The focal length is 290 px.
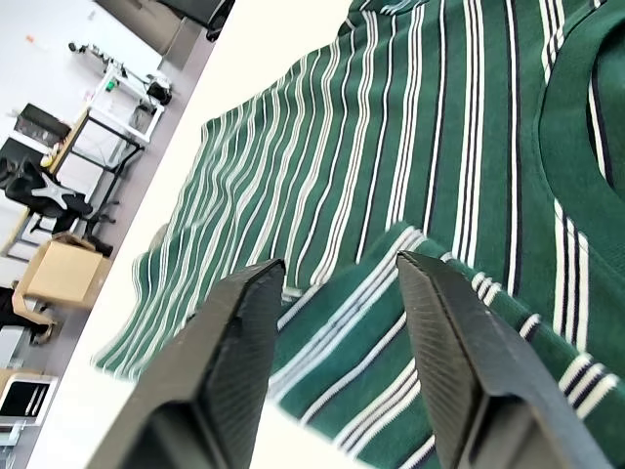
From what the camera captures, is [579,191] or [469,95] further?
[469,95]

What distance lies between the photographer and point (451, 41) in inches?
7.62

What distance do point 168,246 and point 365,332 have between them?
29.2cm

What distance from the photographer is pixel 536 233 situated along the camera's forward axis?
0.121m

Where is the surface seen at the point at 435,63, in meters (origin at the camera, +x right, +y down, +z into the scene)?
(0.074, -0.124, 0.196)

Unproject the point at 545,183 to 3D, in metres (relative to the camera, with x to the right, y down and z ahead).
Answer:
(0.095, -0.029, 0.127)

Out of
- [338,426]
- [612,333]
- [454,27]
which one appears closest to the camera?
[612,333]

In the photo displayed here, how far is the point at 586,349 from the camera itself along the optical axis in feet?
0.320

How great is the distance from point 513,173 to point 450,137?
0.044 meters

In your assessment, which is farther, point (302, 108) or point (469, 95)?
point (302, 108)

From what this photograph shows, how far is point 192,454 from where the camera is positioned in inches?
2.13

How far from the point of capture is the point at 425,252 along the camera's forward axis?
0.461ft

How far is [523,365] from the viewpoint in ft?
0.176

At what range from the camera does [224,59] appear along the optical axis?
1.849 ft

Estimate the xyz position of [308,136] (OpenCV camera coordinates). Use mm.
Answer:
(-14, -103, 264)

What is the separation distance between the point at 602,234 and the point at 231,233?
0.251 m

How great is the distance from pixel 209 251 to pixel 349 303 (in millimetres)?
189

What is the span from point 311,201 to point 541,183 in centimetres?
13.9

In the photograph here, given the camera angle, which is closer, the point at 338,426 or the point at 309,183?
the point at 338,426

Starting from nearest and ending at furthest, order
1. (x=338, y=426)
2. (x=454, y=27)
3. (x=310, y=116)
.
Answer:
1. (x=338, y=426)
2. (x=454, y=27)
3. (x=310, y=116)

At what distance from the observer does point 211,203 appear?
33.1 centimetres

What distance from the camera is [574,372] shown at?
9.2cm

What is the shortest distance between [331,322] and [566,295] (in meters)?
0.095
